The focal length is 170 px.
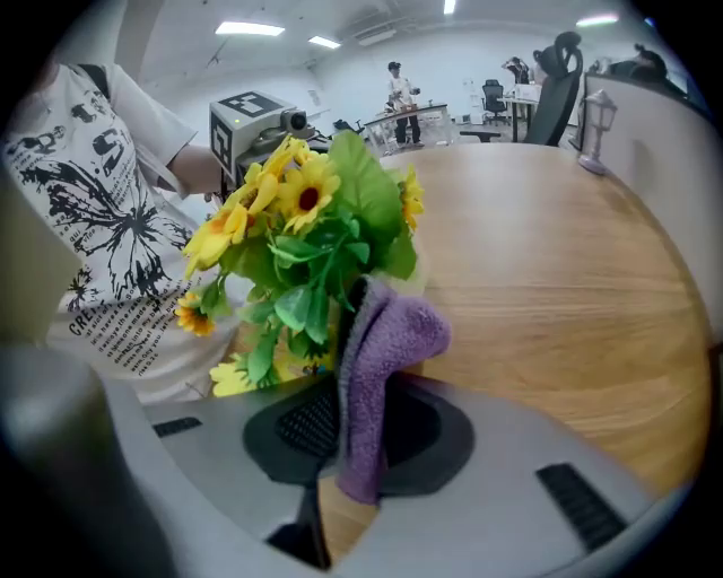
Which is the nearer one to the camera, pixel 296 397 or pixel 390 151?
pixel 296 397

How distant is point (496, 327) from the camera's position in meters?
0.119

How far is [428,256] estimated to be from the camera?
0.613 ft

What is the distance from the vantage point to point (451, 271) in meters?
0.165

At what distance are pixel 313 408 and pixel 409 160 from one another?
0.525 m

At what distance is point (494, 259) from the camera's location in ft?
0.500

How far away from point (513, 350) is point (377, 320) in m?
0.117

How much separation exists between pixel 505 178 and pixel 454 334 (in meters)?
0.302

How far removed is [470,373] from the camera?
110 millimetres

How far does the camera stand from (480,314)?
130mm

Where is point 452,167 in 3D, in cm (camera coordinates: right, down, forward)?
(19.3, -24.9, 29.1)

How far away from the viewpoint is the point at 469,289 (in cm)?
14.7

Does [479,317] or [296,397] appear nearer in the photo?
[296,397]

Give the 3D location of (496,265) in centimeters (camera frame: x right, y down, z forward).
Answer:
(13.9, -2.0, 14.7)

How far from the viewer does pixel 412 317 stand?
0.295 ft

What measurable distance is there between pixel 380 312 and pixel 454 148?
530 mm

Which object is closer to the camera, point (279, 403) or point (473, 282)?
point (279, 403)

